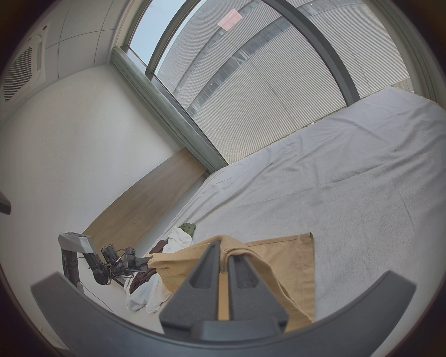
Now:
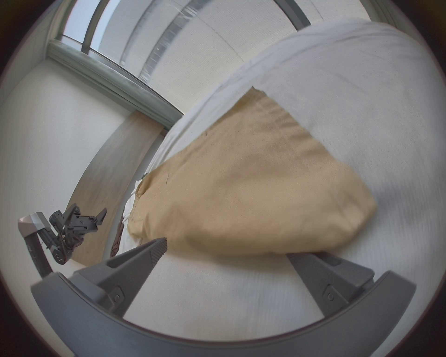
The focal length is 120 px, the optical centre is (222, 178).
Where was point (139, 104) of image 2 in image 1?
[189, 144]
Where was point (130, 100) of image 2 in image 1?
[182, 138]
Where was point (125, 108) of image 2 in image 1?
[176, 142]
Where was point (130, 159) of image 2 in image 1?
[170, 193]
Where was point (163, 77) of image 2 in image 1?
[216, 126]
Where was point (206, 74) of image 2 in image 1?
[255, 134]
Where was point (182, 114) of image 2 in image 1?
[225, 164]
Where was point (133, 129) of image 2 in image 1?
[179, 166]
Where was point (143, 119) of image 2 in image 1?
[190, 158]
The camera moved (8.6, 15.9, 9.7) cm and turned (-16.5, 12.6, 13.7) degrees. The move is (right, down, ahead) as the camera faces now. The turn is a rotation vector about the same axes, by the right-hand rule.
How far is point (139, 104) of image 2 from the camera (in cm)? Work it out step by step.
Match in image 1: (189, 144)
Lens distortion: too large to triangulate
Depth by eye ~ 96.6 cm
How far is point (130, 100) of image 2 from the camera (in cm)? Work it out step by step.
Match in image 1: (182, 138)
Lens distortion: too large to triangulate
Depth by eye ~ 91.7 cm
